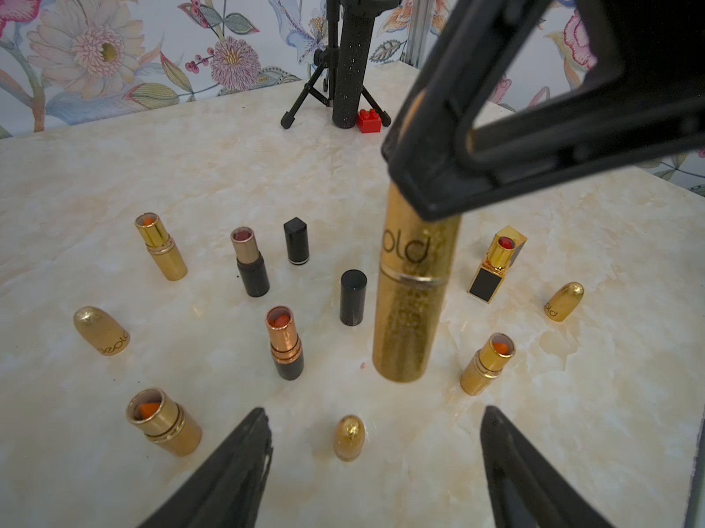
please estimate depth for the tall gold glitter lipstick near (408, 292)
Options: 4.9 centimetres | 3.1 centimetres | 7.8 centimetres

7.8 centimetres

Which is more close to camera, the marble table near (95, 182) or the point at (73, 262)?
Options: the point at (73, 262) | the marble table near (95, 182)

the point at (73, 262)

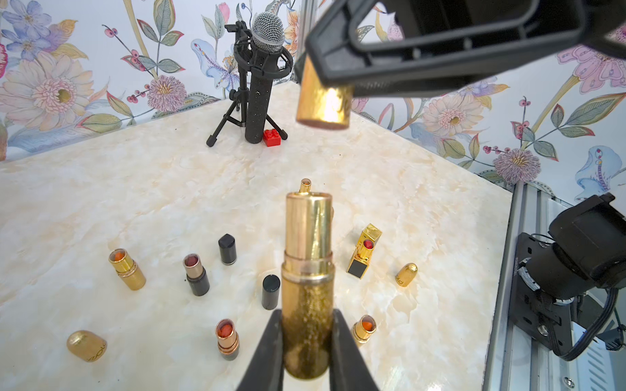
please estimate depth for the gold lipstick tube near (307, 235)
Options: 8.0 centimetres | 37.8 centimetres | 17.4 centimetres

8.0 centimetres

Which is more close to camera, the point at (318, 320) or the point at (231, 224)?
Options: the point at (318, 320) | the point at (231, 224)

the point at (318, 320)

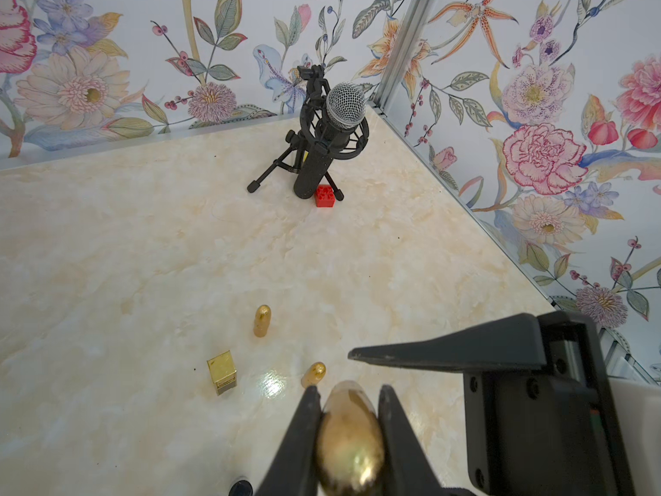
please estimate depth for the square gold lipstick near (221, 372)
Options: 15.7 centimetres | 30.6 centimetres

30.6 centimetres

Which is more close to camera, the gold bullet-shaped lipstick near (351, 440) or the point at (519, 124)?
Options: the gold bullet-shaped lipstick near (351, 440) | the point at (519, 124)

the gold bullet-shaped lipstick near (351, 440)

